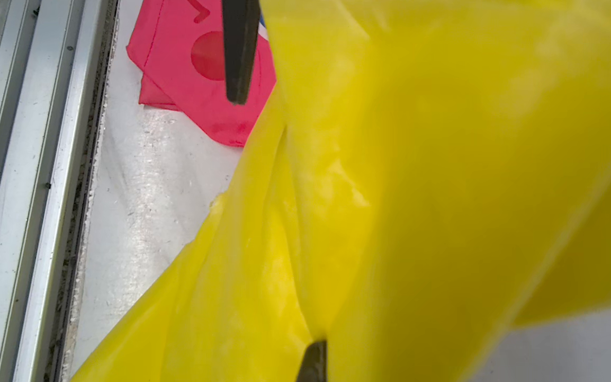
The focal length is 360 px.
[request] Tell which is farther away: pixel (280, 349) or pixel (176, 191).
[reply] pixel (176, 191)
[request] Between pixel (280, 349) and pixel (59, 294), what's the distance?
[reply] around 17.9 centimeters
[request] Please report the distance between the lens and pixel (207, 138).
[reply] around 25.2 centimeters
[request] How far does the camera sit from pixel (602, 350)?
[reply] around 24.3 centimeters
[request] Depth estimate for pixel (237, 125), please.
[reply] around 25.1 centimeters
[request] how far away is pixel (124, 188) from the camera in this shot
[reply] around 24.4 centimeters
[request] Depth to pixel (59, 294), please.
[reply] around 23.2 centimeters
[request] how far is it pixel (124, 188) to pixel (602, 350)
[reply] around 34.4 centimeters
